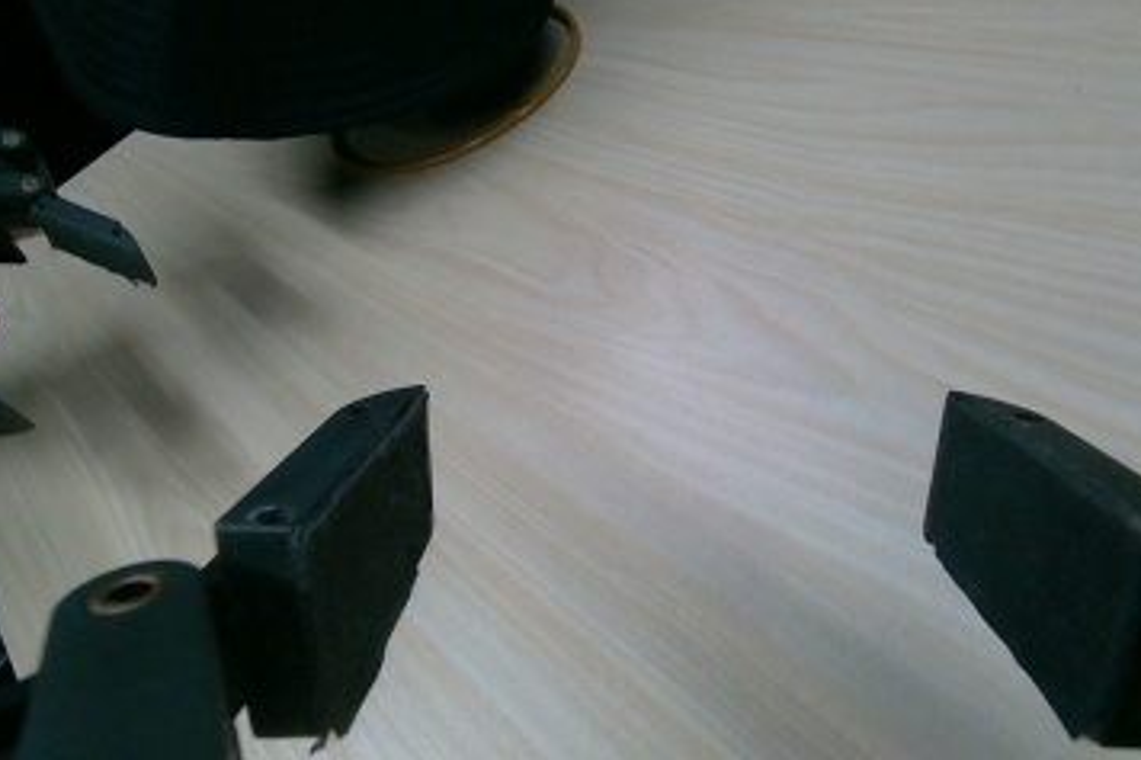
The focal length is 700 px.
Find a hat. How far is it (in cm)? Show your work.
Pixel: (193, 62)
Edge pixels: (59, 64), (514, 64)
Size in the image = 514 - 59 = 455 px
Real size ≈ 19.4 cm
Depth = focal length × real size / size in the image = 700 × 19.4 / 455 = 29.8 cm
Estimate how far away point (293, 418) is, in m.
0.283
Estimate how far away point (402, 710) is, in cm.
19.5
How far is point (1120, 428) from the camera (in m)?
0.176
